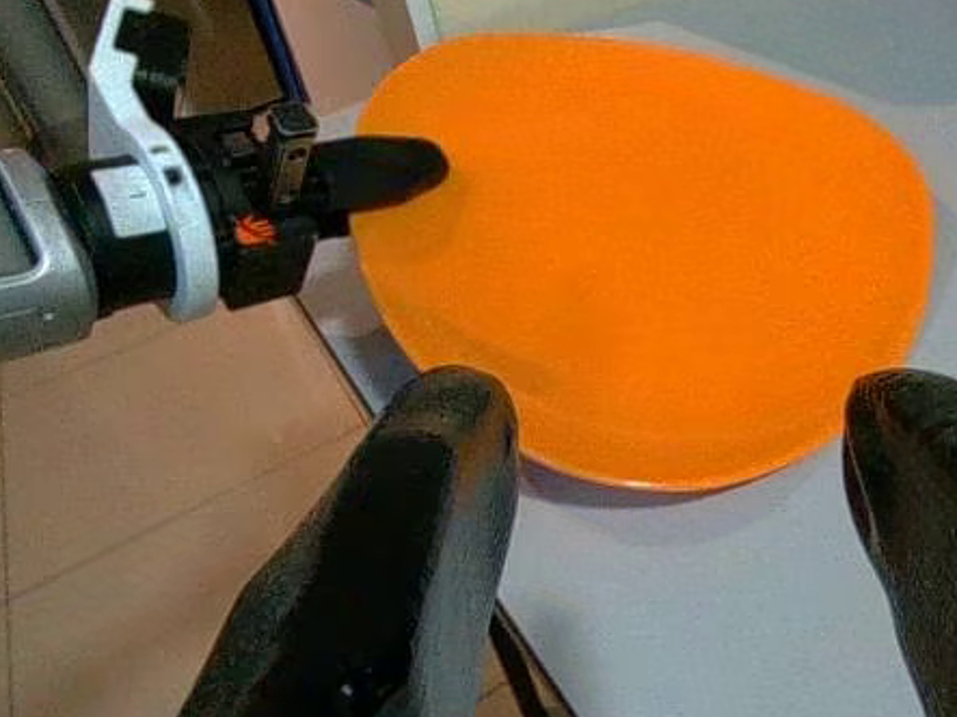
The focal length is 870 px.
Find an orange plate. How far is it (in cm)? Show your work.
Pixel: (668, 240)
Opposite edges: (355, 229), (923, 300)
Size in pixels = √((923 - 355)² + (300 - 229)²) = 572 px
Actual size ≈ 19.8 cm
Depth = focal length × actual size / size in pixels = 870 × 19.8 / 572 = 30.1 cm
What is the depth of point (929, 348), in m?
0.29
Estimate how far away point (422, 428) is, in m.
0.08
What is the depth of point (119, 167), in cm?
26.4
